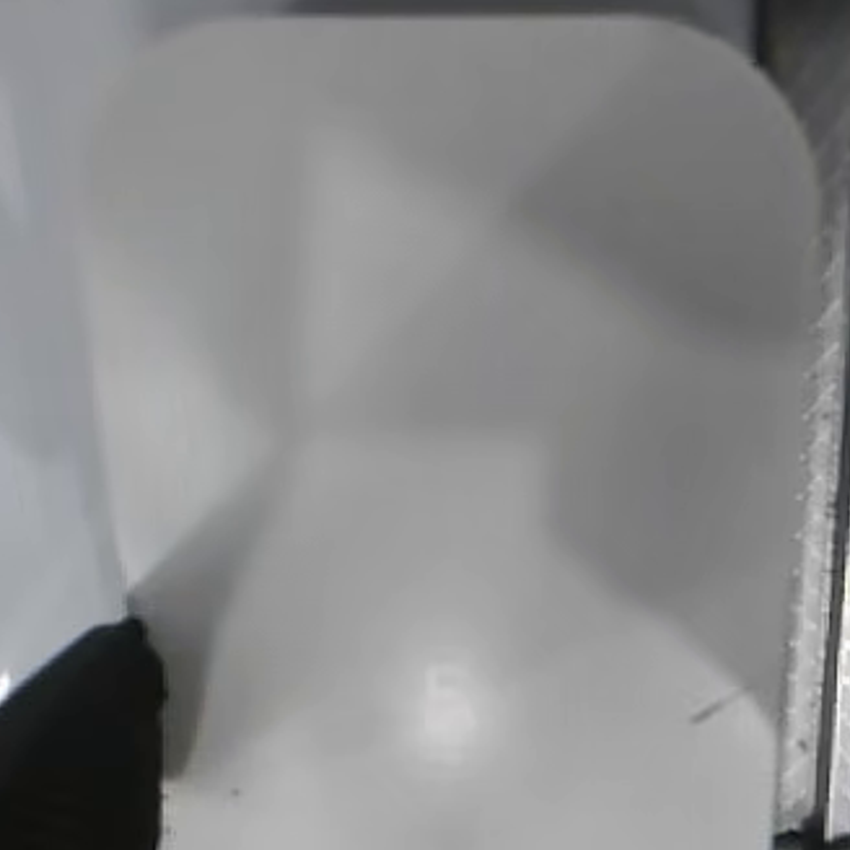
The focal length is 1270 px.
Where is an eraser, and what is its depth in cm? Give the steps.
Location: (457, 555)
Endpoints: (128, 558), (781, 558)
Size in pixels = 781 - 128 = 653 px
True size: about 5.9 cm
Depth = focal length * true size / size in pixels = 1270 * 5.9 / 653 = 11.5 cm
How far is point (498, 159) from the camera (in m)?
0.10
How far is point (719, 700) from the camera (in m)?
0.12
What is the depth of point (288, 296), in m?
0.10
